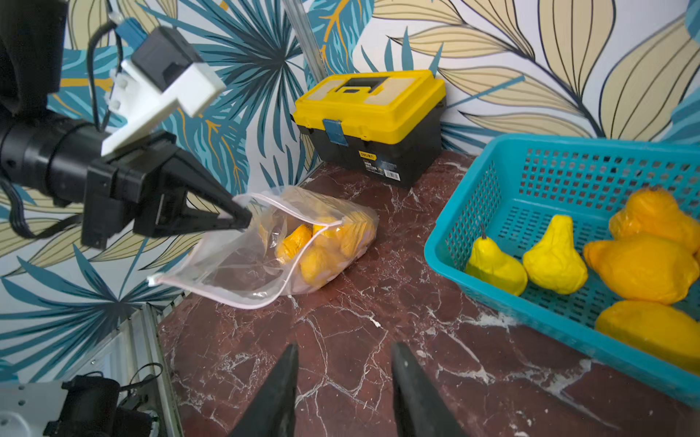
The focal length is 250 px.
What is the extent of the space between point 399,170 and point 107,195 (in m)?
0.447

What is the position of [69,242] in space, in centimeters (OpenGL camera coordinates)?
(-55.2, -5.2, -49.3)

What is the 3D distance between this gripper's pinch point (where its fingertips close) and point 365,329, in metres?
0.315

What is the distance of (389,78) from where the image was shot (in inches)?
20.55

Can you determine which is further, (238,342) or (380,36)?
(380,36)

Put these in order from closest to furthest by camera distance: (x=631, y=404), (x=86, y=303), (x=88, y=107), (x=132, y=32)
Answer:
(x=132, y=32)
(x=631, y=404)
(x=88, y=107)
(x=86, y=303)

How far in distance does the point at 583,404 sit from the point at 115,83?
495 millimetres

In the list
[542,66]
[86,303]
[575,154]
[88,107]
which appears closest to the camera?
[575,154]

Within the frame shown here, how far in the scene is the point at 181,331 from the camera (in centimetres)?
52.4

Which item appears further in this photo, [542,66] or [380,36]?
[380,36]

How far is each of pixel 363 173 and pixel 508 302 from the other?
1.439 ft

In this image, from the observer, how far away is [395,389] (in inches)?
3.57

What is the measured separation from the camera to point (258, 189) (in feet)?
2.414

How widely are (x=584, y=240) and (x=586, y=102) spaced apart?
0.666 ft

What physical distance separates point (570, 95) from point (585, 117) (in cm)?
4.2

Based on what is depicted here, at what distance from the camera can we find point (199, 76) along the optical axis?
16.8 cm

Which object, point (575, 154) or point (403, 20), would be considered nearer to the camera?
point (575, 154)

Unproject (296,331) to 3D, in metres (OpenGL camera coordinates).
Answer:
(-0.081, -0.188, -0.425)

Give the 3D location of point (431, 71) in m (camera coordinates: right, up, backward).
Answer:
(0.167, 0.255, -0.468)

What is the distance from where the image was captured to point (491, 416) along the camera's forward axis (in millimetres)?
275

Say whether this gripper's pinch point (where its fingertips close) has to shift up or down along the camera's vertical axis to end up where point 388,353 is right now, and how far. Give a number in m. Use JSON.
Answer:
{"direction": "down", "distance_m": 0.135}

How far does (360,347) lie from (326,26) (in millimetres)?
688

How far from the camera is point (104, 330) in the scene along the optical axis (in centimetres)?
58.8

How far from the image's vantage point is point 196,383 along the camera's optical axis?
1.418 feet

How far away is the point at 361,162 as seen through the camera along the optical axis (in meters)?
0.597

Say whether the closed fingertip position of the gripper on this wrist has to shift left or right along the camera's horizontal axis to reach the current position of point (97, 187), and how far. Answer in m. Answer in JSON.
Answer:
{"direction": "left", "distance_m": 0.160}

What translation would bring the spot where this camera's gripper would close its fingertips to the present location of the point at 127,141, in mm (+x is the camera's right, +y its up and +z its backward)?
(-156, 100, -81)
